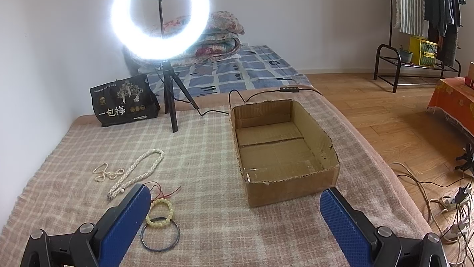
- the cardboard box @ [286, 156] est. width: 19.1 cm
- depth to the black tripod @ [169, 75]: 55.7 cm
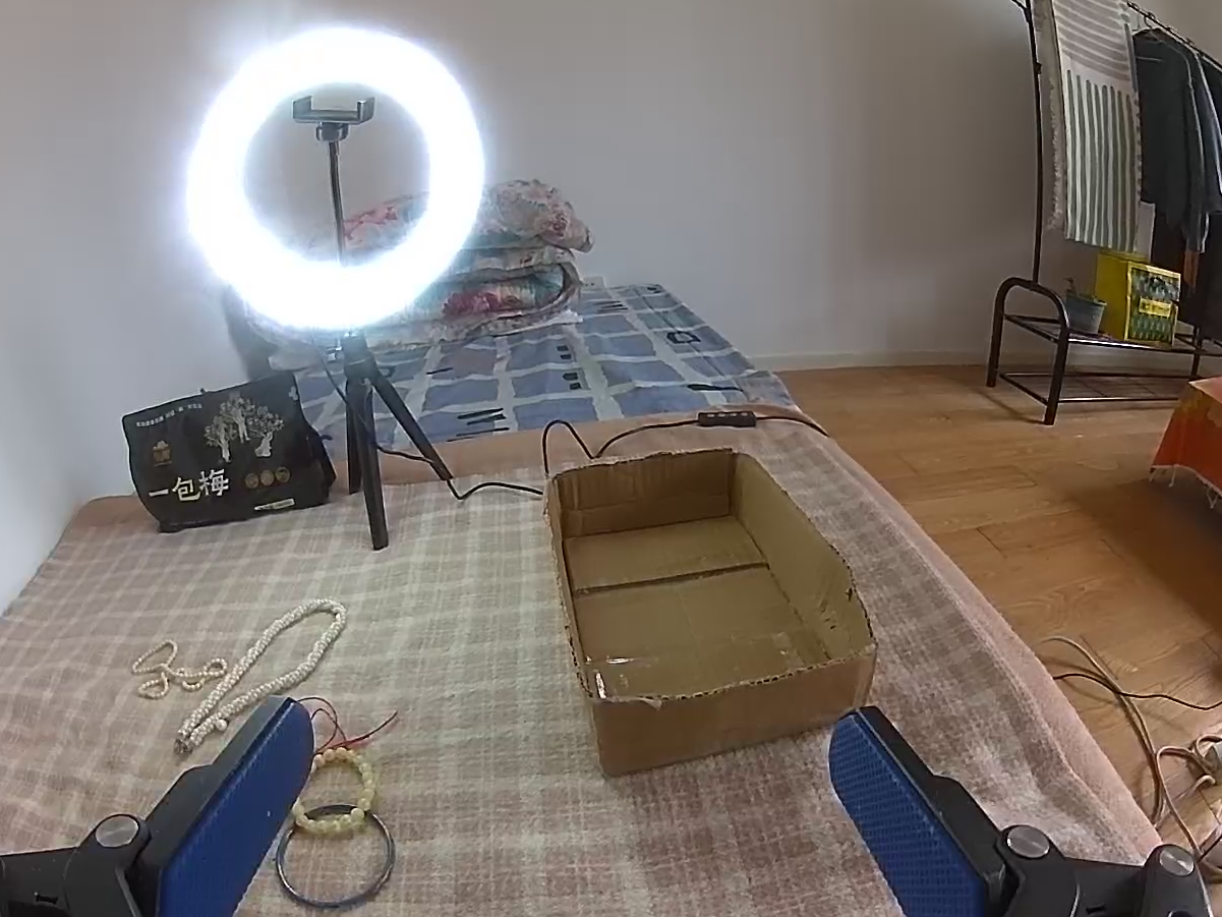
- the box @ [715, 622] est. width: 19.4 cm
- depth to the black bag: 61.1 cm
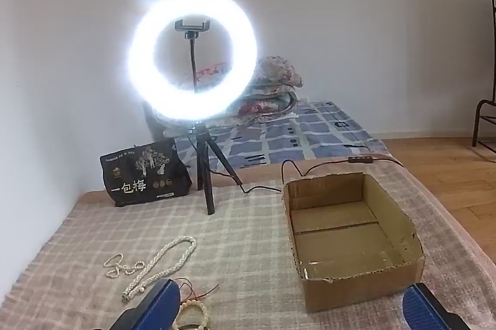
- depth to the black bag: 61.5 cm
